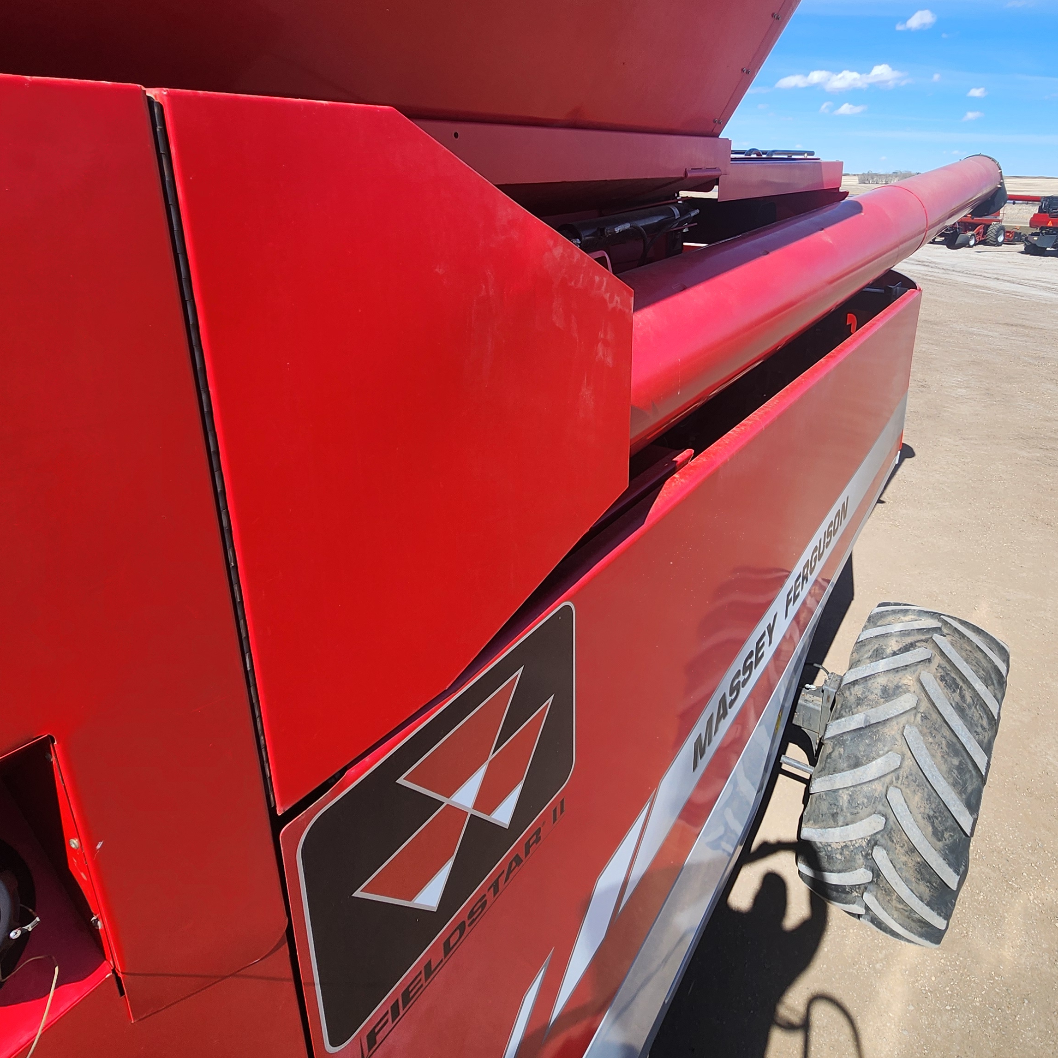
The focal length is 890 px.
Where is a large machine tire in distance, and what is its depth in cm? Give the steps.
Position in the image: (903, 771)
Endpoints: (874, 926), (936, 612)
Size in pixels = sqrt((936 - 874)^2 + (926 - 612)^2) = 320 px
True size: about 99.2 cm
Depth = focal length * true size / size in pixels = 890 * 99.2 / 320 = 275.9 cm
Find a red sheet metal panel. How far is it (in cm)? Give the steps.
Position in the image: (386, 408)
Endpoints: (359, 109), (414, 707)
Size in pixels = sqrt((414 - 359)^2 + (707 - 109)^2) = 601 px
True size: about 69.2 cm
Depth = focal length * true size / size in pixels = 890 * 69.2 / 601 = 102.5 cm
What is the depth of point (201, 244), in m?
0.849
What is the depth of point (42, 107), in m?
0.746
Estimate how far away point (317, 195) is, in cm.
93.4
